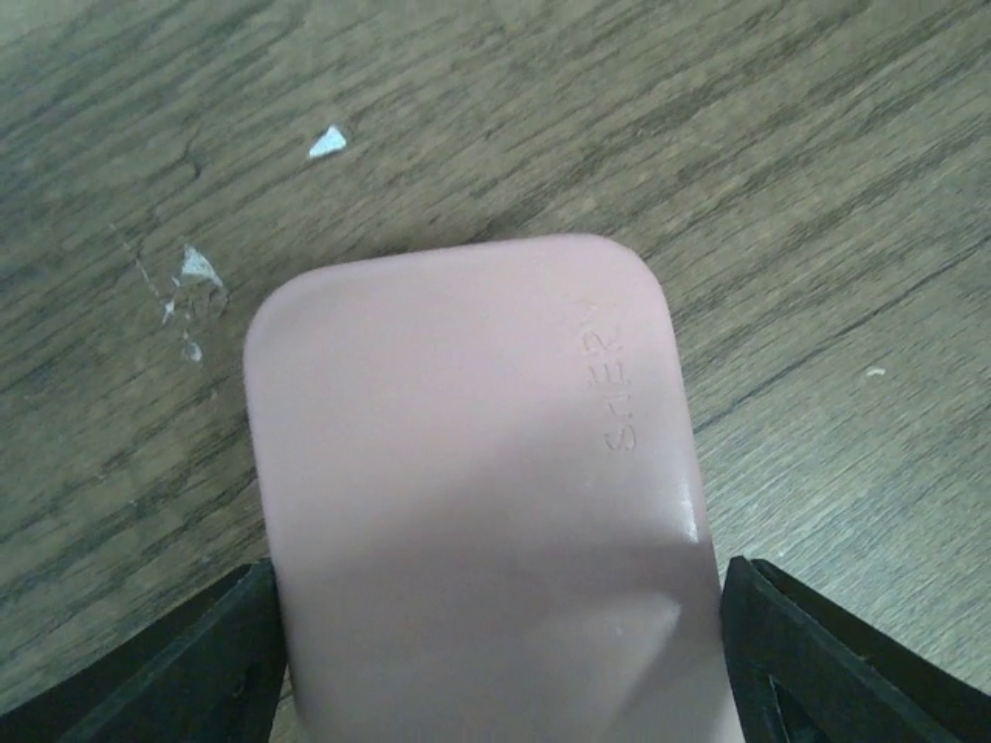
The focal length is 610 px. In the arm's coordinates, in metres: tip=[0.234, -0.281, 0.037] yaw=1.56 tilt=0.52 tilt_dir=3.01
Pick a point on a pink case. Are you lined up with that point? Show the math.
Pink case: at (465, 465)
Spot straight below the gripper: (505, 597)
Error right in the picture ≈ -0.006 m
Error up in the picture ≈ 0.021 m
Picture right, in the arm's axes = (cos(yaw), sin(yaw)) = (cos(1.56), sin(1.56)) = (0.011, 1.000)
Picture up, in the arm's axes = (-sin(yaw), cos(yaw)) = (-1.000, 0.011)
Move = error right * picture right + error up * picture up = -0.006 * (0.011, 1.000) + 0.021 * (-1.000, 0.011) = (-0.021, -0.006) m
Goal = tip + move = (0.234, -0.281) + (-0.021, -0.006) = (0.213, -0.287) m
Distance to move = sqrt((-0.021)^2 + (-0.006)^2) = 0.022 m
Lined up (within 0.02 m)? 0.022 >= 0.02, so no
